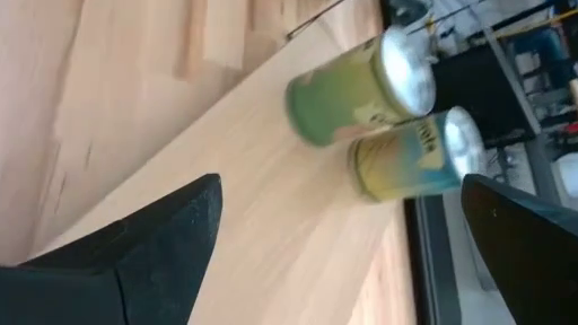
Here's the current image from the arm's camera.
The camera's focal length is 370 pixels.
How long is the can at column 369, row 89 in reality?
I make the can at column 369, row 89 about 119 millimetres.

